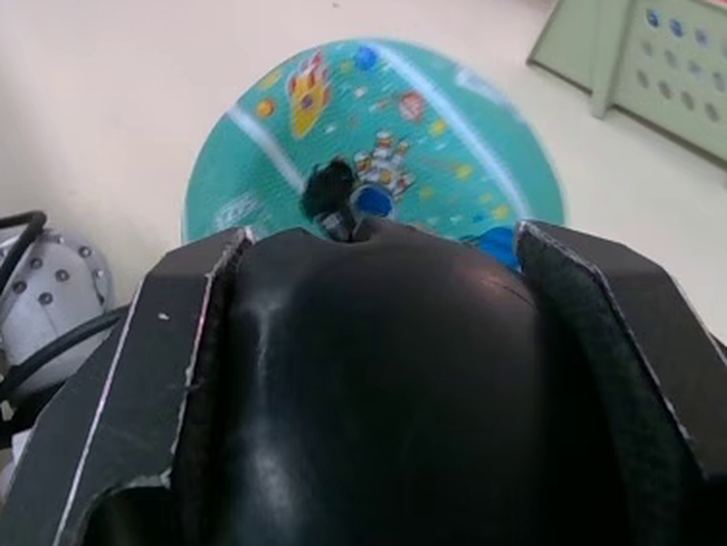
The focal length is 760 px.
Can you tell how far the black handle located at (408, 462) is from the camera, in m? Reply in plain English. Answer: Estimated at 0.07 m.
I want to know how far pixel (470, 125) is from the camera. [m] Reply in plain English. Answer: Its depth is about 0.30 m.
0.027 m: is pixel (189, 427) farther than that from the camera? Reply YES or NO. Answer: YES
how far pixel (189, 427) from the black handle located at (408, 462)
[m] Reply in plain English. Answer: Approximately 0.02 m.
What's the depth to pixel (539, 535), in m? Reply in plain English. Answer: Roughly 0.07 m.
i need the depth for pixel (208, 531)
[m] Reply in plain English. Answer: It's 0.07 m away.
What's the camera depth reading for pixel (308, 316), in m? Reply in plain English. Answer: Close to 0.07 m.
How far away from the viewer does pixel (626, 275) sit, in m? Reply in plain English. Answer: Pixel (626, 275) sits about 0.07 m away.
